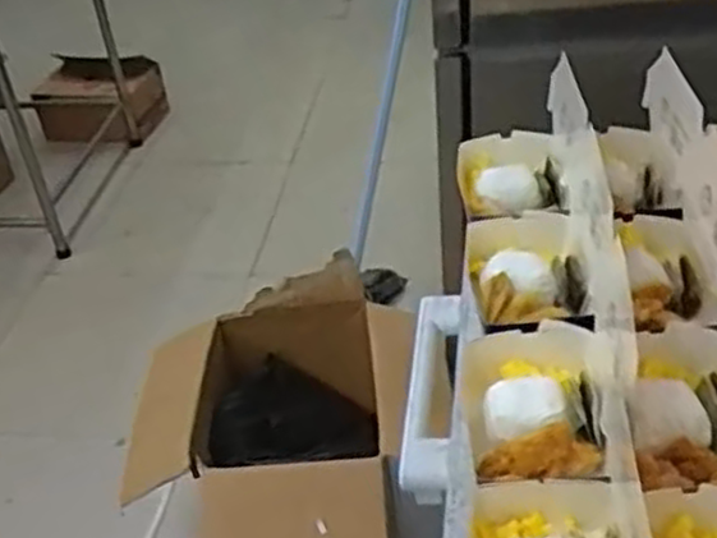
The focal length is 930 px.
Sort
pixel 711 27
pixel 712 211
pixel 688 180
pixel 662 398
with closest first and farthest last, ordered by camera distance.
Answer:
pixel 662 398 < pixel 712 211 < pixel 688 180 < pixel 711 27

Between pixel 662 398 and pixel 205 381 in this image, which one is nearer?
pixel 662 398

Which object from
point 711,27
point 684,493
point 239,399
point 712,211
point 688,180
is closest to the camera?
point 684,493

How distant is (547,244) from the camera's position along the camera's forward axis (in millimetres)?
1055

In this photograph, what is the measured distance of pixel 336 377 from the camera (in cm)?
185.6

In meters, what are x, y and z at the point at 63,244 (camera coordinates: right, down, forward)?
(-0.852, -0.070, 2.683)

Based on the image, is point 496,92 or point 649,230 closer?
point 649,230

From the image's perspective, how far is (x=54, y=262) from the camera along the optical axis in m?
2.667

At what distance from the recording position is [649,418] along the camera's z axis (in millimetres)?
823

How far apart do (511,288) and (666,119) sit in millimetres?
328

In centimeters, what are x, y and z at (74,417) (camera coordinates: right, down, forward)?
(-66.0, 34.5, 216.3)

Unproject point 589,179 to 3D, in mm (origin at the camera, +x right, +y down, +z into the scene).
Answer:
(252, -98, 1015)

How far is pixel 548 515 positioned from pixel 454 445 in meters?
0.149

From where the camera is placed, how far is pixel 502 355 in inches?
36.32

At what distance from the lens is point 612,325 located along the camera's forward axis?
35.28 inches

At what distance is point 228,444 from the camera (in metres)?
1.731

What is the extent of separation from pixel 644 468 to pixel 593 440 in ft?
0.160

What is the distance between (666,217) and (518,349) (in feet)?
0.883

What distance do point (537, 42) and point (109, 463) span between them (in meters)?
1.291

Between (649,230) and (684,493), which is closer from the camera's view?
(684,493)

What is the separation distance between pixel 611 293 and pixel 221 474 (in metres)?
0.818

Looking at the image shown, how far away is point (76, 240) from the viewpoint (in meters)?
2.678

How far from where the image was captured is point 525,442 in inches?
31.32
